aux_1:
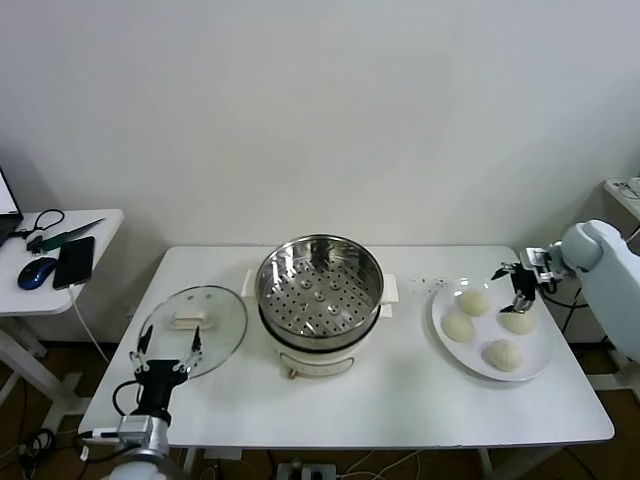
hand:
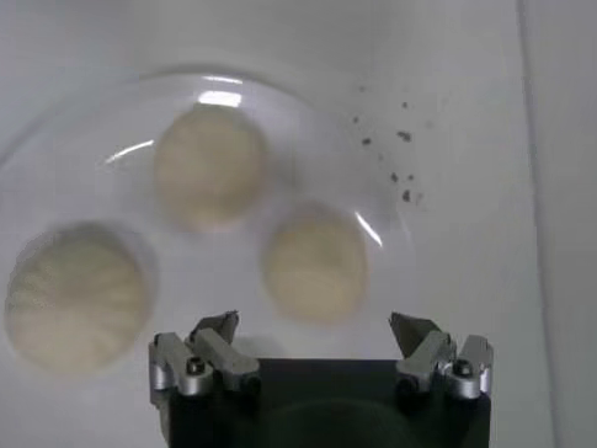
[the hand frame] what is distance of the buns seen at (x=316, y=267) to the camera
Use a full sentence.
The distance from the camera to the buns seen at (x=316, y=267) is 12.8 in.
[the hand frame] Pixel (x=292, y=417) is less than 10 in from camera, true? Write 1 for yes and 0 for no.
1
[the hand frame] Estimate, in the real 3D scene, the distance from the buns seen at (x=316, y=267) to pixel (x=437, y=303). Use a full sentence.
The buns seen at (x=316, y=267) and pixel (x=437, y=303) sit about 5.0 in from each other.
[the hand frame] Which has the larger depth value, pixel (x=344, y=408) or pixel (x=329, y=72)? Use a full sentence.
For pixel (x=344, y=408) versus pixel (x=329, y=72), the deeper object is pixel (x=329, y=72).
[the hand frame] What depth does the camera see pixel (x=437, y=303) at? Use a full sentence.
The camera sees pixel (x=437, y=303) at a depth of 14.6 in.
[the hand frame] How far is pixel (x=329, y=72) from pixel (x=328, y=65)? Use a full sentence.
Pixel (x=329, y=72) and pixel (x=328, y=65) sit about 0.2 in from each other.
